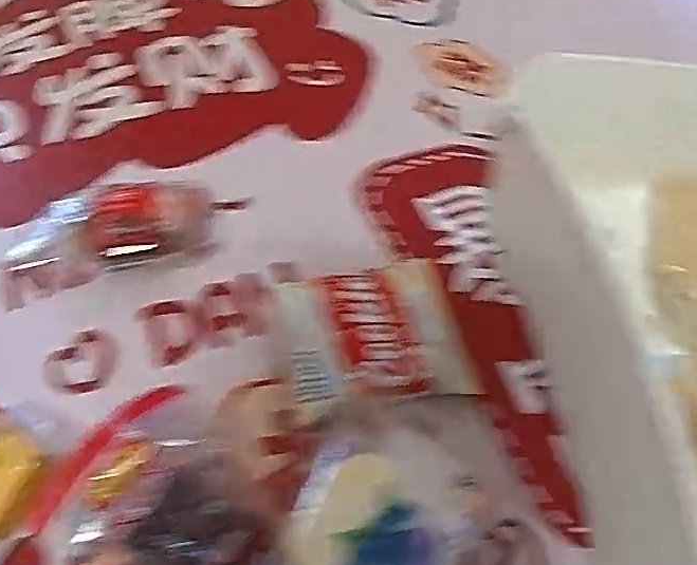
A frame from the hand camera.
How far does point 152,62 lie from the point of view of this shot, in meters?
~0.38 m
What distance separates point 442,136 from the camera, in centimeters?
~35 cm
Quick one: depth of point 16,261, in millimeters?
~288 mm
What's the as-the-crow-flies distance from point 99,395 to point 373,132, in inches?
~8 in
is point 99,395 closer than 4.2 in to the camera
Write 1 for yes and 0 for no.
0
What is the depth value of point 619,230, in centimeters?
~32 cm
